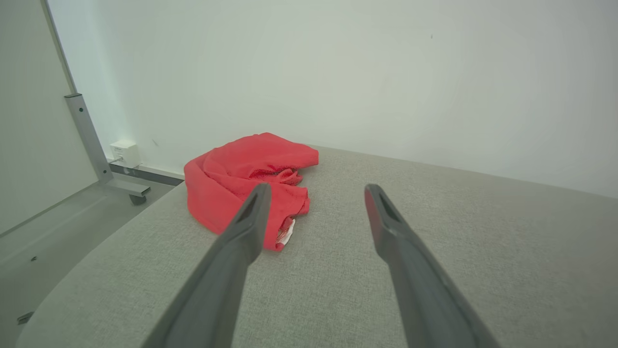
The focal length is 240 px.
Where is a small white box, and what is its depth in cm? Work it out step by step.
Position in the image: (124, 152)
Opposite edges: (122, 140), (130, 168)
Span in the image = sqrt((130 - 122)^2 + (168 - 140)^2) = 29 px
Physical span: about 11.2 cm
Depth = focal length * physical span / span in the image = 240 * 11.2 / 29 = 92.7 cm
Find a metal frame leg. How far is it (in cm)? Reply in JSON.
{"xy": [89, 140], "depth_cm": 77.0}
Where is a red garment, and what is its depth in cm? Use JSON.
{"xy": [241, 179], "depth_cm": 32.4}
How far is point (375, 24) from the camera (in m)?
0.553
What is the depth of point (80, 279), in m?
0.228
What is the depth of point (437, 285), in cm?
6.5
